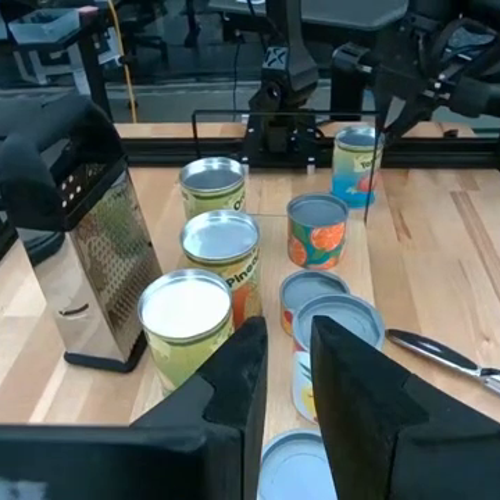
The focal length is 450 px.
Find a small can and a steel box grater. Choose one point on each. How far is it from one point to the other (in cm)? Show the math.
Small can: at (210, 175), depth ≈ 46.2 cm
Steel box grater: at (68, 200), depth ≈ 35.0 cm
Gap in the image plane ≈ 10.9 cm
Depth gap = 46.2 − 35.0 = 11.2 cm
Straight-line distance = √(gap in the image plane² + depth gap²) = √(10.9² + 11.2²) = 15.6 cm
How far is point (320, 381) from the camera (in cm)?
9.3
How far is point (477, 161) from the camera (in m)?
0.718
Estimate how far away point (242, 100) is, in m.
3.128
